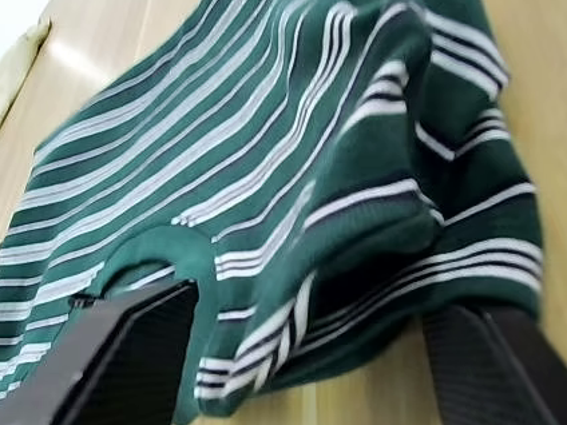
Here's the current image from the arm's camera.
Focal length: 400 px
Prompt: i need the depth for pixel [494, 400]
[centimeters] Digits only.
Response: 6

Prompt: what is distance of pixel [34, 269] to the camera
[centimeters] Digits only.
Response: 25

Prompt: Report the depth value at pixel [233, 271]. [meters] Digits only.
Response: 0.12

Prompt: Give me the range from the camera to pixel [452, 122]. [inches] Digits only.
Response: 4

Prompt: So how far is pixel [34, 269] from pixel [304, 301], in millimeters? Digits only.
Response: 234

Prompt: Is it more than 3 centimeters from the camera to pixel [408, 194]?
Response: Yes

